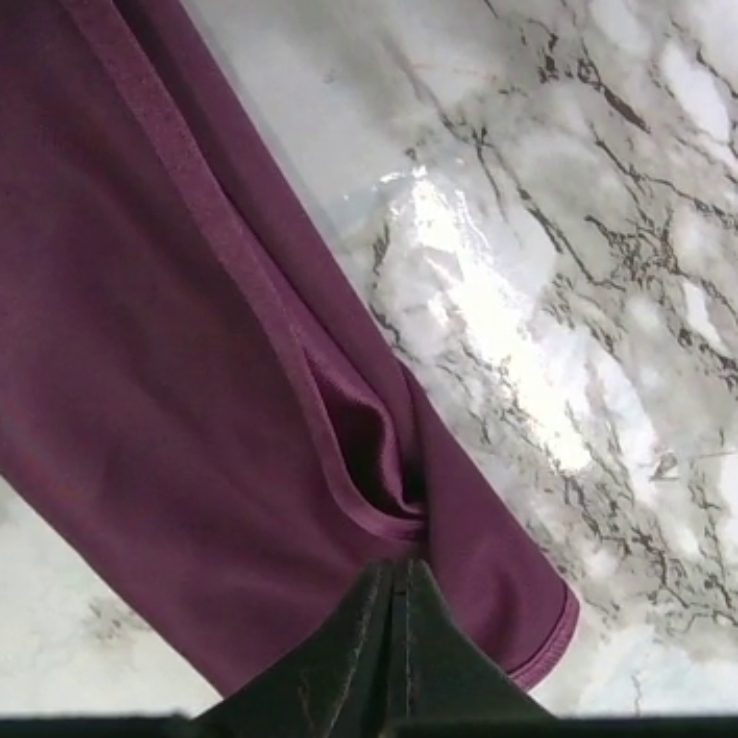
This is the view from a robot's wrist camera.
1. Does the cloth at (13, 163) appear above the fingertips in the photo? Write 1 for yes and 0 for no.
1
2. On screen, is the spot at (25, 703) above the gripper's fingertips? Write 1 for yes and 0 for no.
0
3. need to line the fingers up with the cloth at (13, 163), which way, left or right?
left
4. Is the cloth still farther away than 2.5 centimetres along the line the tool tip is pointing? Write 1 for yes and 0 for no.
1
